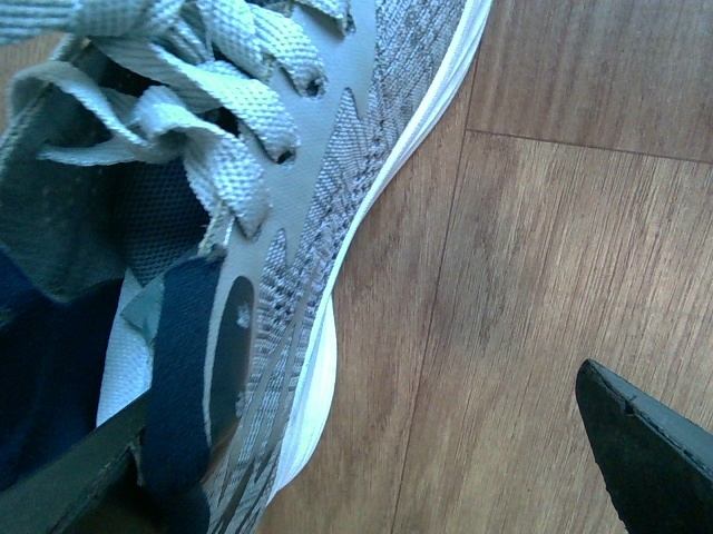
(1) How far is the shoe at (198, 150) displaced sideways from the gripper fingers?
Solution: Lining my fingers up with the shoe at (198, 150) takes a sideways move of 32mm left.
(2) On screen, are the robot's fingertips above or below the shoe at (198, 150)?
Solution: The robot's fingertips appear below the shoe at (198, 150) in the image.
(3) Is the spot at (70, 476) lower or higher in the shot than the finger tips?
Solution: The spot at (70, 476) is lower in the shot.
